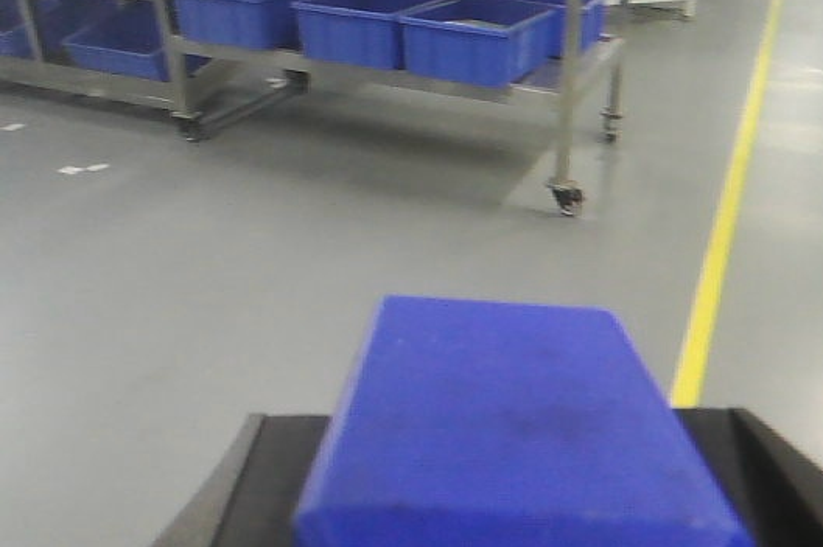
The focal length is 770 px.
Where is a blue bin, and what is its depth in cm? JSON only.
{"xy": [464, 39], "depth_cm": 221.5}
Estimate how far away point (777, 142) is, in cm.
288.4
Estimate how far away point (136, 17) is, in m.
2.920
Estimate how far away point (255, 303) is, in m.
1.894
